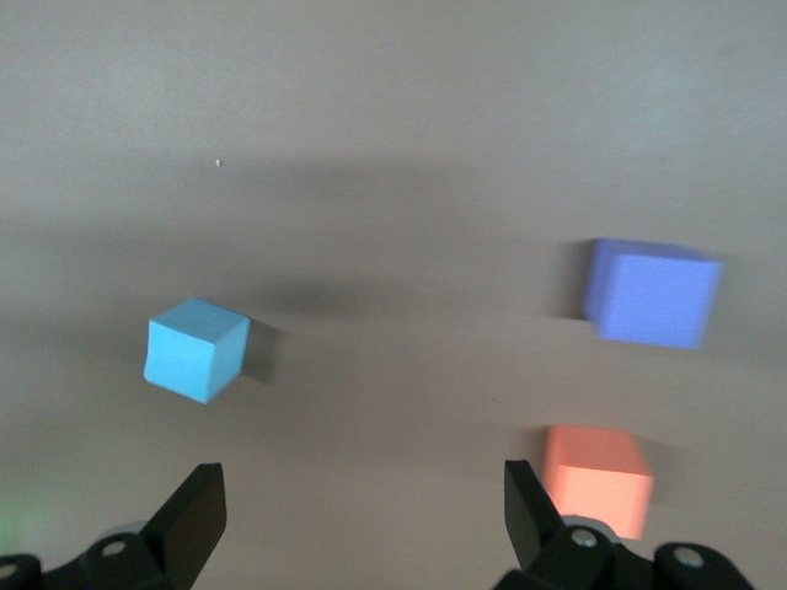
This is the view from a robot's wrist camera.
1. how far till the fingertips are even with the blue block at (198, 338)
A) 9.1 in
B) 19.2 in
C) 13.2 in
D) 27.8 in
A
